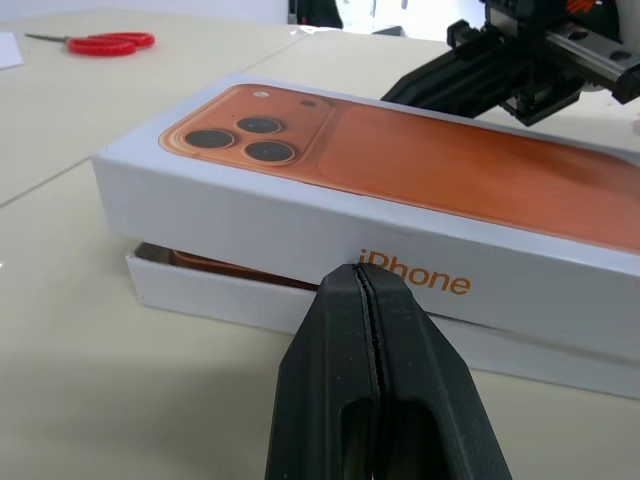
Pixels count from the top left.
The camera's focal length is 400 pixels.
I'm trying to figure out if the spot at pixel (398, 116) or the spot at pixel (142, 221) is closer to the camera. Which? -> The spot at pixel (142, 221) is in front.
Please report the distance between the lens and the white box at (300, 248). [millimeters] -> The camera is 104 millimetres from the white box at (300, 248).
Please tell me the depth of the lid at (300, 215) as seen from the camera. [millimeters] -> Approximately 98 millimetres.
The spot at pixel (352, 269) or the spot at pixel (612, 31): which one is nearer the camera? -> Closer: the spot at pixel (352, 269)
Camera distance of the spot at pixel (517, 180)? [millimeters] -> 122 millimetres from the camera.
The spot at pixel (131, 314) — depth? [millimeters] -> It's roughly 138 millimetres from the lens.
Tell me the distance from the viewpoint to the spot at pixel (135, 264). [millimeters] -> Close to 128 millimetres.
